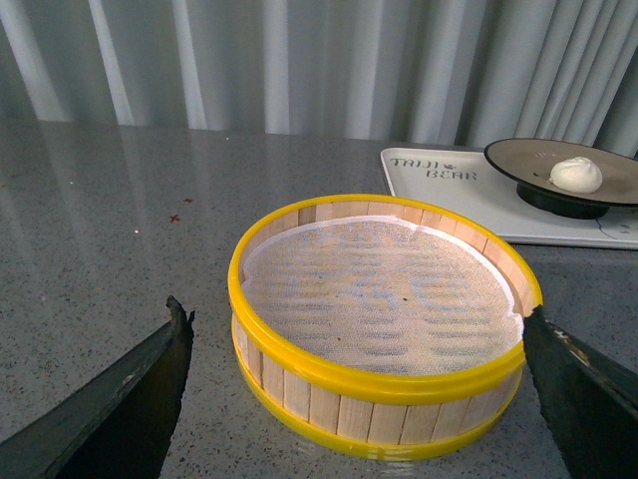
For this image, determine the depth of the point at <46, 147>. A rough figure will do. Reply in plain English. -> The camera is separated from the point at <46, 147> by 64 centimeters.
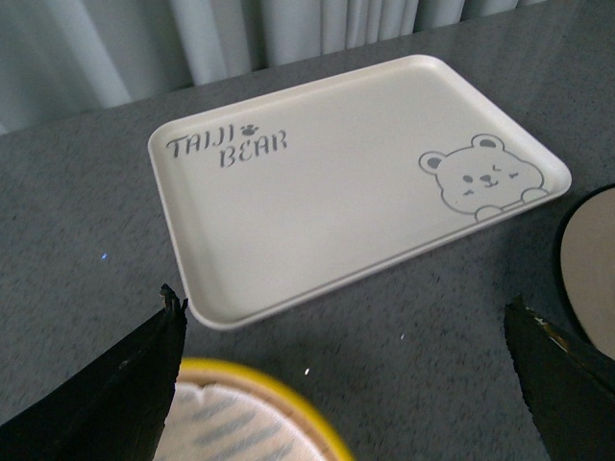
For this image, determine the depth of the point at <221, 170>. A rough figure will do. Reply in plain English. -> The camera is separated from the point at <221, 170> by 41 centimeters.
